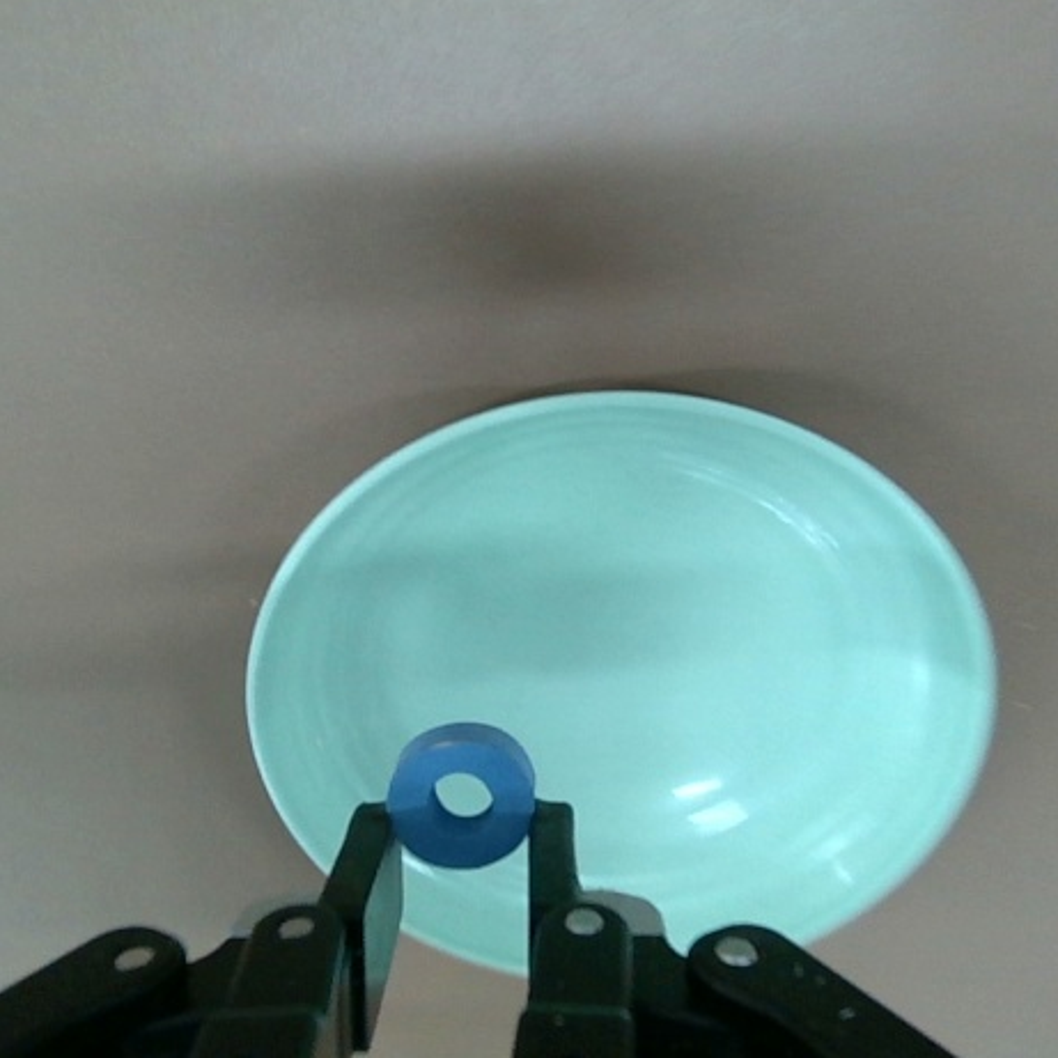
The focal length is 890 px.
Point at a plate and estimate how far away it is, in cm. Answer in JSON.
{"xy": [726, 639], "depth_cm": 25.0}
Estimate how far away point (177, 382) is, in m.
0.23
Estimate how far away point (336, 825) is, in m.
0.27
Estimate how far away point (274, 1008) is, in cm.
9.4
